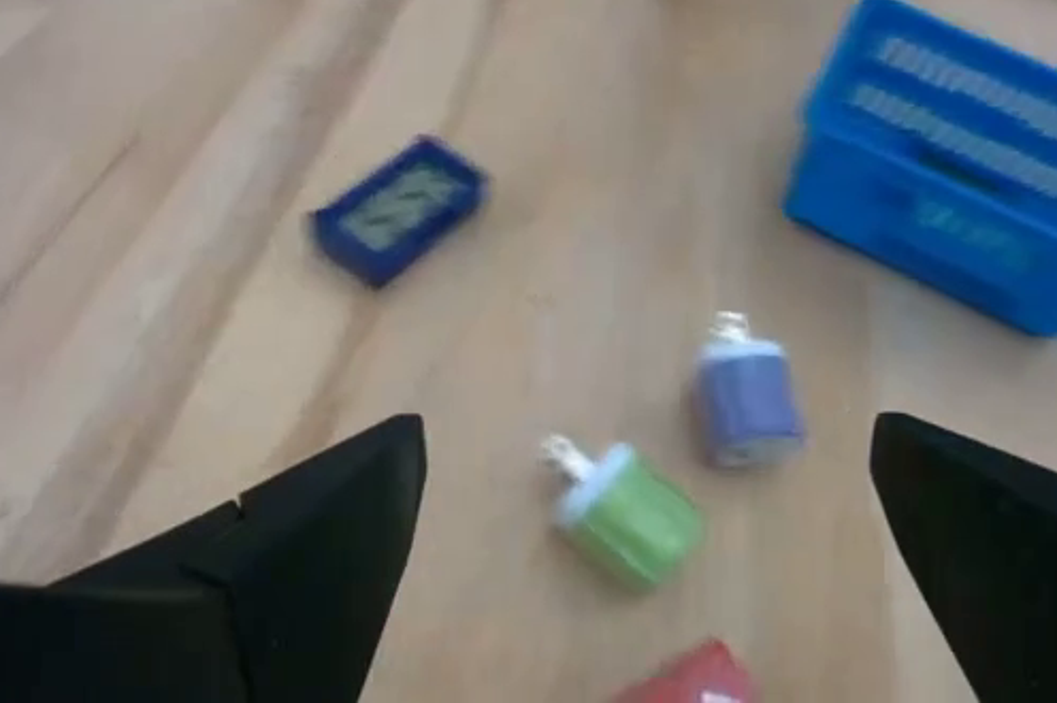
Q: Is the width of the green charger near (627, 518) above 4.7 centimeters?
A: no
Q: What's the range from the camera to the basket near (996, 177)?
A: 33.3 centimeters
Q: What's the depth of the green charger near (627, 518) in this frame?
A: 18.8 centimeters
